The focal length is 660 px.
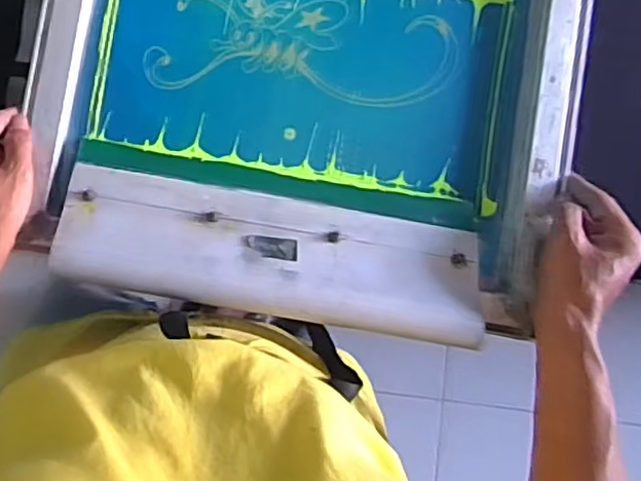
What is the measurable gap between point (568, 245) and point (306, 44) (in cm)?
26.6

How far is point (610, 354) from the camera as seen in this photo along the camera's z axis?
163.1 cm

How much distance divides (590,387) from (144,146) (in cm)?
39.1

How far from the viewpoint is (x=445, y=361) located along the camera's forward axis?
4.679ft

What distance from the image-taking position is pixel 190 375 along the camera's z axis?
1.362 ft

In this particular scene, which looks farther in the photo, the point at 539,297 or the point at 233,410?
the point at 539,297

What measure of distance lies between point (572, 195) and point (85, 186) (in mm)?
407

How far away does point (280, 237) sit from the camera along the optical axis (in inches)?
21.62

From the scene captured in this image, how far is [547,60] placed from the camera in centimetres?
59.9

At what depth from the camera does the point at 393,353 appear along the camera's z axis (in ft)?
4.862

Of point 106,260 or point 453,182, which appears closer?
point 106,260

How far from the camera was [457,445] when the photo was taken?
4.639 ft

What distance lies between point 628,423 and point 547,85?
4.090ft

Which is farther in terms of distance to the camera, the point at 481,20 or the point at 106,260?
the point at 481,20

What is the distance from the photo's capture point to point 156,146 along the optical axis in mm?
556

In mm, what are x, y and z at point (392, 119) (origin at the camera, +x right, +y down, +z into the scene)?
(61, -110, 605)

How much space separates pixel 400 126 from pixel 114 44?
26.5cm

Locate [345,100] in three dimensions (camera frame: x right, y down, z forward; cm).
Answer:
(2.0, -12.7, 59.2)

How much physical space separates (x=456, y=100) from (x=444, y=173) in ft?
0.222

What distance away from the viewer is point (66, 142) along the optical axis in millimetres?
536

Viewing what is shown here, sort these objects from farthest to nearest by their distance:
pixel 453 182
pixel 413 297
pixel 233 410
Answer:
pixel 453 182 > pixel 413 297 > pixel 233 410

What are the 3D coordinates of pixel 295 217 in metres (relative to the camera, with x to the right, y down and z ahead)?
(-0.024, -0.021, 0.558)

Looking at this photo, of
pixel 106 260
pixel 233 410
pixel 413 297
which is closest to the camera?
pixel 233 410
